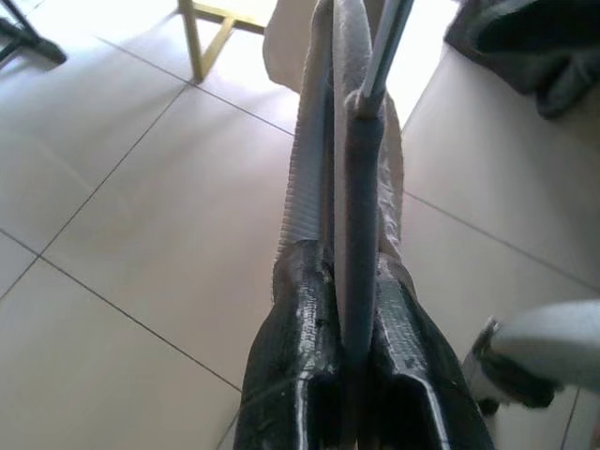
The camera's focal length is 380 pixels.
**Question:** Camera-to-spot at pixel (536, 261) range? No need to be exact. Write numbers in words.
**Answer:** eighty-six centimetres

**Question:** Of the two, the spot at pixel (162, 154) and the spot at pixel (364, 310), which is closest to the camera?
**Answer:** the spot at pixel (364, 310)

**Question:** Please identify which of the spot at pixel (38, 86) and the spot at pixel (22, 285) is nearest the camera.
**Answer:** the spot at pixel (22, 285)

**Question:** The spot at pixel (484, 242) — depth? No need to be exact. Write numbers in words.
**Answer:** eighty-seven centimetres

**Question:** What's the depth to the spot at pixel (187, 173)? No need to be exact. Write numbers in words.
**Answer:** ninety centimetres

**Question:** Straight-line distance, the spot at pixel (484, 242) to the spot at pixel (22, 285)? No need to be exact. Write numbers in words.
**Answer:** one hundred four centimetres

